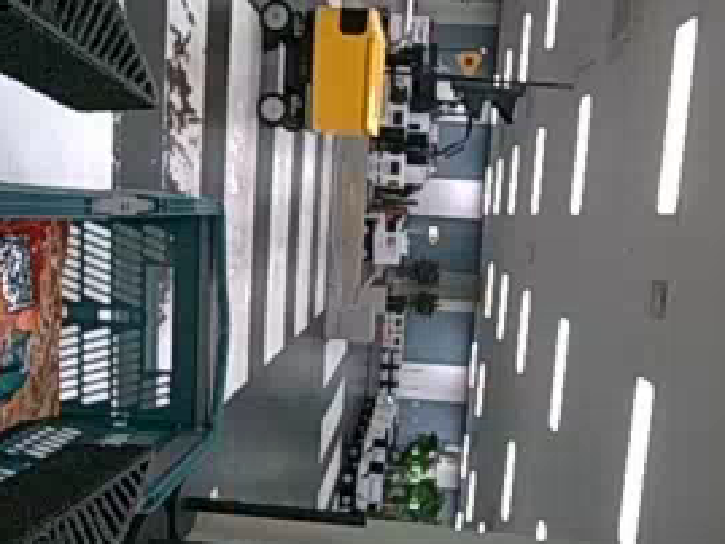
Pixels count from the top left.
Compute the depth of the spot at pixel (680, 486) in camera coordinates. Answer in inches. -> 134 inches
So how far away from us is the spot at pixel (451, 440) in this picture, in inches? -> 538 inches
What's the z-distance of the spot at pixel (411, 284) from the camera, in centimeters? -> 1387 centimeters
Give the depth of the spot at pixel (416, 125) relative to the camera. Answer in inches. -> 384 inches
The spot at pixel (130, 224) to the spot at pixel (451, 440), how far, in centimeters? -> 1398 centimeters
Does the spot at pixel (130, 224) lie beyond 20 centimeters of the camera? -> yes
